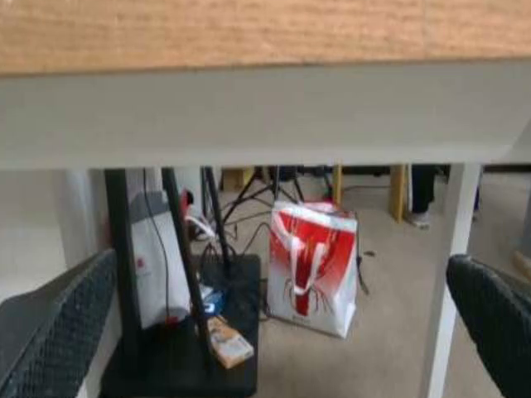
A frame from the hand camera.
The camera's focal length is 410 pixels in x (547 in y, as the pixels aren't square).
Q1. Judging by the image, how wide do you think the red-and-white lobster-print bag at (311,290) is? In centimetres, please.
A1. 29.2 cm

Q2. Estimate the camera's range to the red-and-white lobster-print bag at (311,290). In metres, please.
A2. 1.340 m

